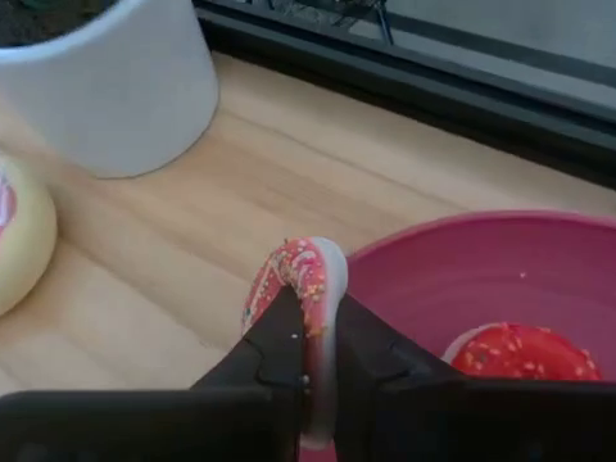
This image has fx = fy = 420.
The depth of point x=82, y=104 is 15 centimeters.
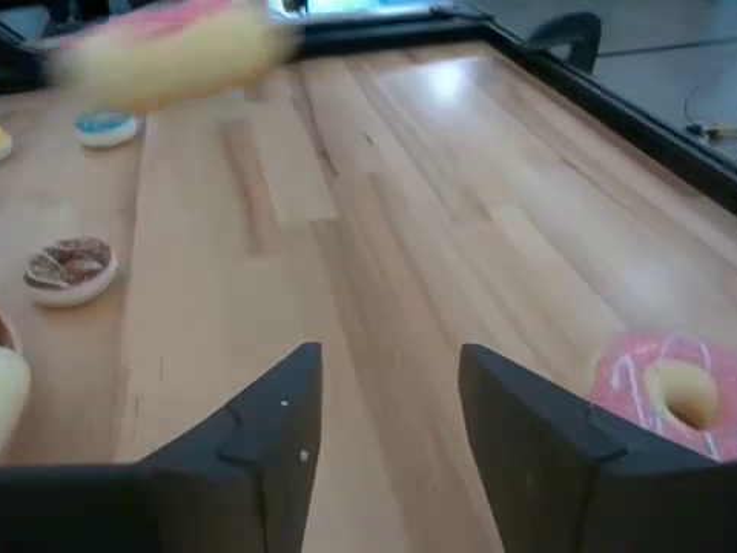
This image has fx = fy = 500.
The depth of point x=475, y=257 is 31 centimeters.
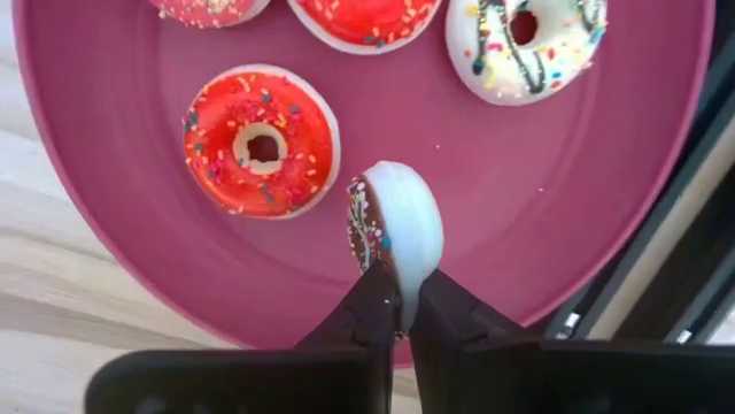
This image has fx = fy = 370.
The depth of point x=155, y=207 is 13 centimeters.
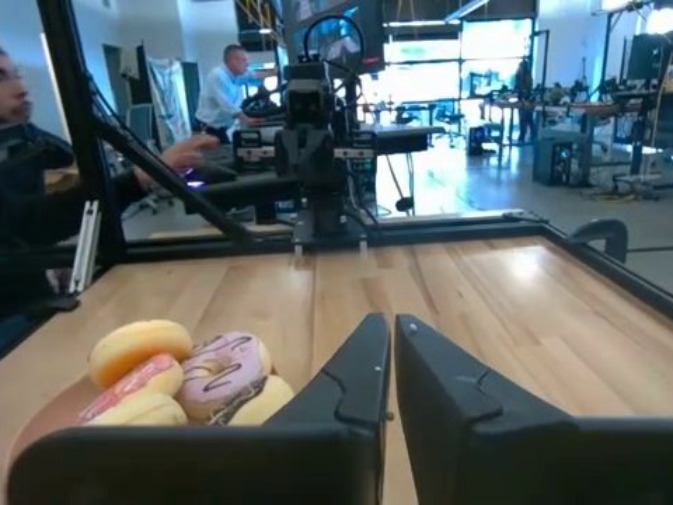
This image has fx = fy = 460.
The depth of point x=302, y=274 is 67 centimeters.
